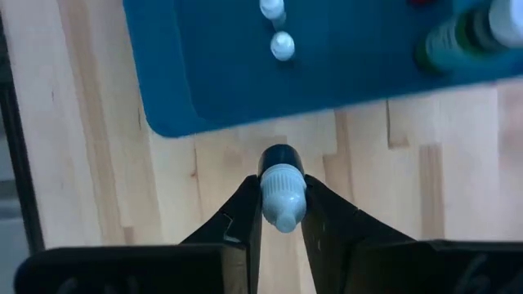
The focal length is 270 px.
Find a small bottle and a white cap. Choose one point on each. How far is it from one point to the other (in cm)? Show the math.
Small bottle: pixel (271, 15), depth ≈ 19.8 cm
White cap: pixel (282, 42), depth ≈ 19.1 cm
Gap in the image plane ≈ 2.4 cm
Depth gap = 19.8 − 19.1 = 0.7 cm
Total distance = √(gap in the image plane² + depth gap²) = √(2.4² + 0.7²) = 2.5 cm
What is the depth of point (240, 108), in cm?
24.4
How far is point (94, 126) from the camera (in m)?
0.27
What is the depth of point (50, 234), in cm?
28.6
